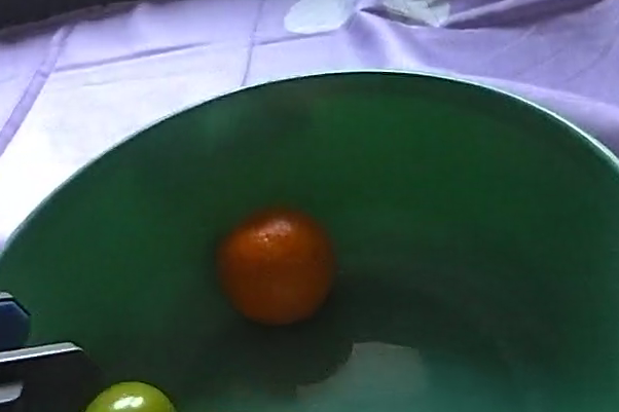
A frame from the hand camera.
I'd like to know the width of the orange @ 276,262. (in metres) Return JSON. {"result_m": 0.04}
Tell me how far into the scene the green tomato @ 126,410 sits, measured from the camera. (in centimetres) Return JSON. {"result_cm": 20}
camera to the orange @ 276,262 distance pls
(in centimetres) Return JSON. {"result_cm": 22}
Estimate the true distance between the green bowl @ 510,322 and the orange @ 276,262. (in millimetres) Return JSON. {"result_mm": 84}
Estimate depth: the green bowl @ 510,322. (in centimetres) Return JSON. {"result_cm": 21}
